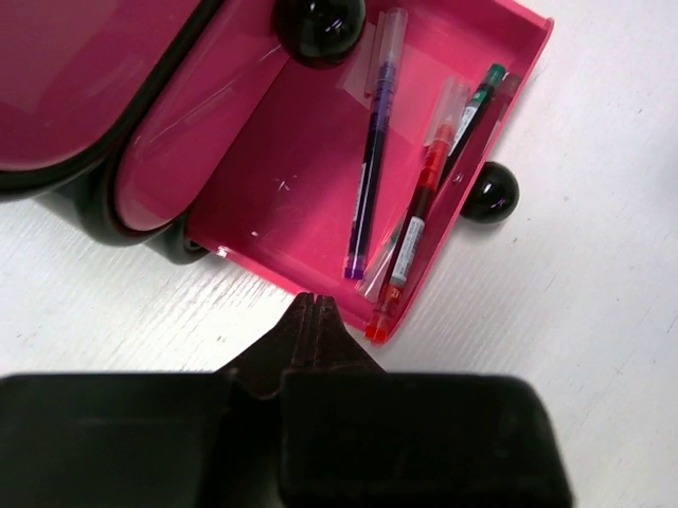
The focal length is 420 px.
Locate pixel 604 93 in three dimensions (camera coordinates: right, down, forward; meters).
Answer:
(0.154, -0.093, 0.232)

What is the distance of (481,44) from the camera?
218 millimetres

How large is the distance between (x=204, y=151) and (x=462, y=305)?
149 millimetres

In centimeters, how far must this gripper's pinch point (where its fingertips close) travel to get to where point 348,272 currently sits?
5.8

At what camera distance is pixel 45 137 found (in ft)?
0.27

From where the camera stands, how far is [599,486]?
0.681ft

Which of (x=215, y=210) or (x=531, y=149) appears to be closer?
(x=215, y=210)

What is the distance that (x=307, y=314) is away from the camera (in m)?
0.12

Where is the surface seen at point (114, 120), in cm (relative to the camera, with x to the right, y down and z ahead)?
(-5.1, -3.2, 9.7)

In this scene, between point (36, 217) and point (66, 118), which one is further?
point (36, 217)

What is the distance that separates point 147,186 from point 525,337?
193 millimetres

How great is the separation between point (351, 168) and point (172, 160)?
11.1 cm

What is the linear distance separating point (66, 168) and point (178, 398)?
82mm

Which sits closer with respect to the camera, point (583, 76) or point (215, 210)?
point (215, 210)

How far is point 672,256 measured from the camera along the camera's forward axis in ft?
0.72

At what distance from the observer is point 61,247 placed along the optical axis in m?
0.22

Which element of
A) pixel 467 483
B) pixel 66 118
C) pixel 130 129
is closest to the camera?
pixel 467 483

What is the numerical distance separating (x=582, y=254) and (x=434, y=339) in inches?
3.62

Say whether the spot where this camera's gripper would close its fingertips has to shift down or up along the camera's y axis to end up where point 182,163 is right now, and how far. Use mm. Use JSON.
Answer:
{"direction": "up", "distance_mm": 47}

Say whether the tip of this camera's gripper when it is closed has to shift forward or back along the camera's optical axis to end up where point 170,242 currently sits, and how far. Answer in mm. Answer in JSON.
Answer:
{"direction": "forward", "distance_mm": 20}

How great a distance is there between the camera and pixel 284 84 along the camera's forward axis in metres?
0.22

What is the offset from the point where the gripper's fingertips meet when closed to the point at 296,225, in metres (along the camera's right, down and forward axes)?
(-0.013, -0.033, 0.065)

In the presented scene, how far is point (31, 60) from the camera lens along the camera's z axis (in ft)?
0.23

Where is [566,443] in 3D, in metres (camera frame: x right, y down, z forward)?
(0.120, 0.095, 0.210)

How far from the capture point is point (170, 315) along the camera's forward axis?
21.8cm

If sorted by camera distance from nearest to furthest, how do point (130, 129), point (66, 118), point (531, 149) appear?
point (66, 118), point (130, 129), point (531, 149)

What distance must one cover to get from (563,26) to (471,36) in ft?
0.21
